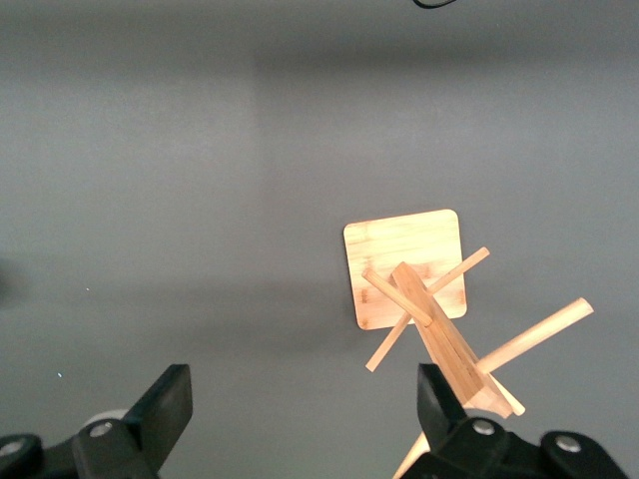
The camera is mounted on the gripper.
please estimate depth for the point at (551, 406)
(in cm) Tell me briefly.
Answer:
It's 59.2 cm away.
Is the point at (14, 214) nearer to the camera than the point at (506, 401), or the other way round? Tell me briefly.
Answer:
The nearer one is the point at (506, 401).
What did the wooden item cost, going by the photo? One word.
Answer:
Unknown
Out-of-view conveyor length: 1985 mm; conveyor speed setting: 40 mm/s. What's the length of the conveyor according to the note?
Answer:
The note gives the conveyor length as 1985 mm.
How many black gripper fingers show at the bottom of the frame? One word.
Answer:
Two
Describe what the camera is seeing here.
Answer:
A light wooden stand with a square base and several round pegs is on a plain grey surface, toward the right of the view. Two black gripper fingers reach in from the bottom corners. The rest of the surface is mostly empty, with some soft shadows and a bit of a dark object at the top edge.
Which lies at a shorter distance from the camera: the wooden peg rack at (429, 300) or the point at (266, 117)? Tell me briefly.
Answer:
The wooden peg rack at (429, 300) is nearer.
